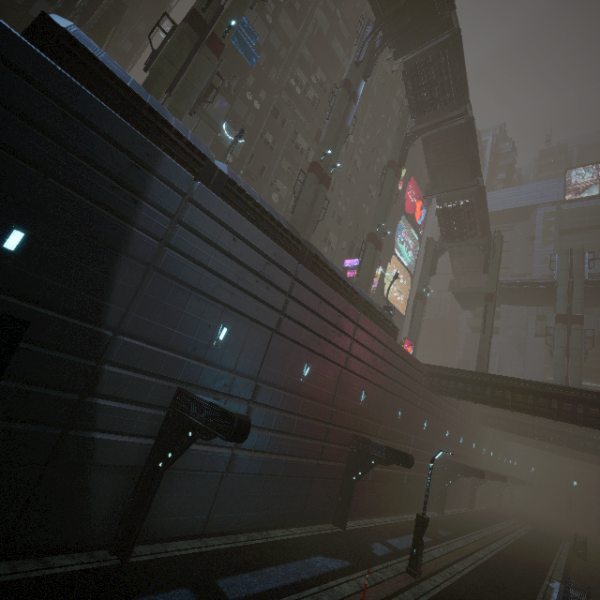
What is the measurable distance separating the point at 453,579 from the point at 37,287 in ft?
70.7

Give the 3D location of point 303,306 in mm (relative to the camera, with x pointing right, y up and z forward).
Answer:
(166, -308, 15180)

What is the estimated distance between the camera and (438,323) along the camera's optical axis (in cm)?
6306

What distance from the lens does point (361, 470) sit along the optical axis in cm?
1733

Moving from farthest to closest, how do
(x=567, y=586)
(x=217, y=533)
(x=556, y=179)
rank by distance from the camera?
(x=556, y=179) → (x=567, y=586) → (x=217, y=533)

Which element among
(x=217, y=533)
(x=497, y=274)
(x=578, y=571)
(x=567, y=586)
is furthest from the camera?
(x=497, y=274)

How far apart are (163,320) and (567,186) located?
6964 cm

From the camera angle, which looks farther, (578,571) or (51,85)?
(578,571)

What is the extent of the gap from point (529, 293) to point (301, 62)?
37321mm

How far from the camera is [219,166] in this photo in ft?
41.8

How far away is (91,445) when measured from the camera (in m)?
8.62

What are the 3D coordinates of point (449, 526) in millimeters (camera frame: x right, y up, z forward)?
(12508, -18938, 25094)

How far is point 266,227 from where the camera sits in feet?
45.7

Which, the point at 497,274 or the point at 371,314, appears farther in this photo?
the point at 497,274

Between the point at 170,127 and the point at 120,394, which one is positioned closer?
the point at 120,394

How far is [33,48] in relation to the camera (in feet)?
25.0

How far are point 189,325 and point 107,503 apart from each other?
586cm

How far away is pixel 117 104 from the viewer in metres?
9.48

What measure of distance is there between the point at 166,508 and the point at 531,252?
208 ft

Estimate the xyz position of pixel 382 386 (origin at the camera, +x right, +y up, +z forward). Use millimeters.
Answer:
(5812, -6075, 21016)

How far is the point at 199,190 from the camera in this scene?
10922mm

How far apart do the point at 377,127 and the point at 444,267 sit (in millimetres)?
40648

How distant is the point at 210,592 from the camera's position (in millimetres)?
8664
